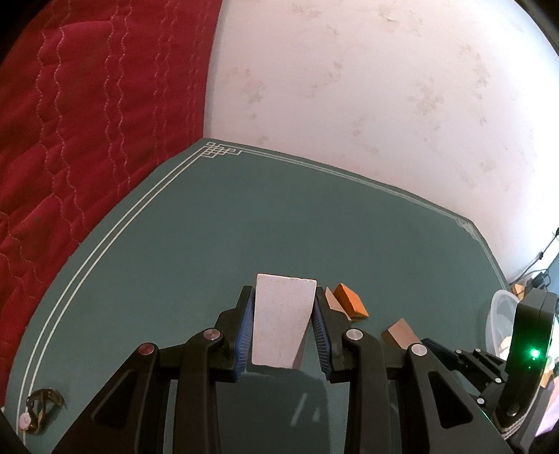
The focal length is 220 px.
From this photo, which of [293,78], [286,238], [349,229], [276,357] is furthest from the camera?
[293,78]

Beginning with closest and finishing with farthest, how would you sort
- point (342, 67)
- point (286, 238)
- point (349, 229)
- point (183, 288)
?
point (183, 288), point (286, 238), point (349, 229), point (342, 67)

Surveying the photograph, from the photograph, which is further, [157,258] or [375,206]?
[375,206]

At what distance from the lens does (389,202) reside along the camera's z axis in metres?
0.41

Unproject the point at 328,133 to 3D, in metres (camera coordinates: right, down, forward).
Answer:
(0.113, -0.216, 0.466)

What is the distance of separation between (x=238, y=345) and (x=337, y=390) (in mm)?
134

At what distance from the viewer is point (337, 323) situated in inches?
3.24

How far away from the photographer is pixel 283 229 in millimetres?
284

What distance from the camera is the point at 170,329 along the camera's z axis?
15.8cm

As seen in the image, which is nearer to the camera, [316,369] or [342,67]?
[316,369]

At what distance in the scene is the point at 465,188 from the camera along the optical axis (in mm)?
431

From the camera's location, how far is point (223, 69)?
421mm

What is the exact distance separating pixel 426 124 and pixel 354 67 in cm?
20.8

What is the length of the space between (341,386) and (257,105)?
1.767 feet

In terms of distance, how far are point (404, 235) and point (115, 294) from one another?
41.2 cm

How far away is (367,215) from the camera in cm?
35.1

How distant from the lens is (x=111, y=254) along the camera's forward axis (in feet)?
0.65

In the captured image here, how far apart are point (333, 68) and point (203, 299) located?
489mm

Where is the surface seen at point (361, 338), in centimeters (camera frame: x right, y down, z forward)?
(3.0, 4.1, 6.9)

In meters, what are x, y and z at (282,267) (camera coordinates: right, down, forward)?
(0.003, 0.044, 0.237)

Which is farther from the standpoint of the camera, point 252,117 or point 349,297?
point 252,117

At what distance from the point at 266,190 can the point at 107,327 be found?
28.8cm

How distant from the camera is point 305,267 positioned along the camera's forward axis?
0.797ft
